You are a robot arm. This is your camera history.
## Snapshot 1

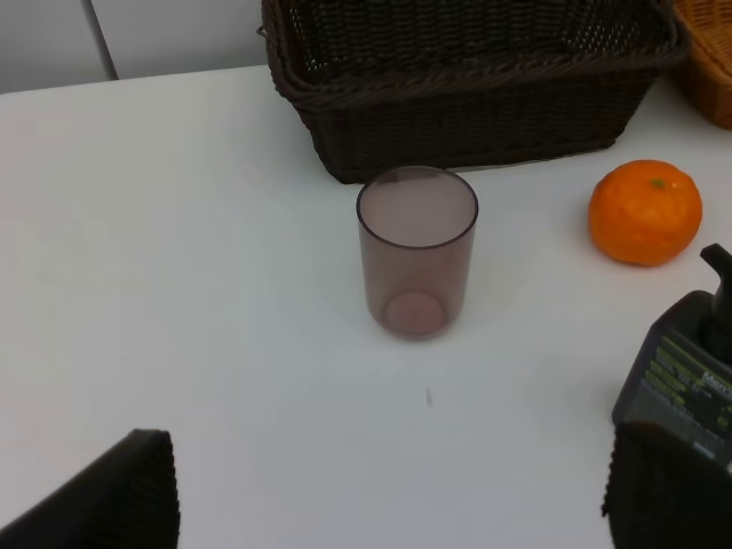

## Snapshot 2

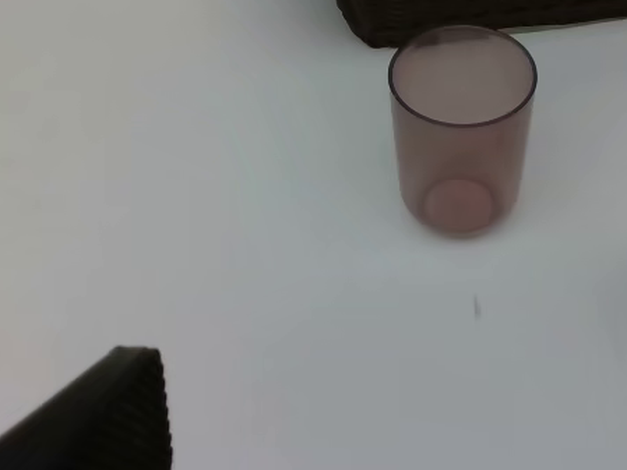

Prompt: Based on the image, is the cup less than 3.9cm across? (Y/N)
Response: N.

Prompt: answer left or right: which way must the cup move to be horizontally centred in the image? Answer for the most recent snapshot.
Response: Left.

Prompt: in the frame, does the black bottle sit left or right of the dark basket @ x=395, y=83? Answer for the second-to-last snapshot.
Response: Right.

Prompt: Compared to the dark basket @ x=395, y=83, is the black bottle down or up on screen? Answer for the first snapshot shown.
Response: Down.

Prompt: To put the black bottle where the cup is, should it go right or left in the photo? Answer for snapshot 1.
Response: Left.

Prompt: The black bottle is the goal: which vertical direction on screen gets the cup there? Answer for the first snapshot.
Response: Down.

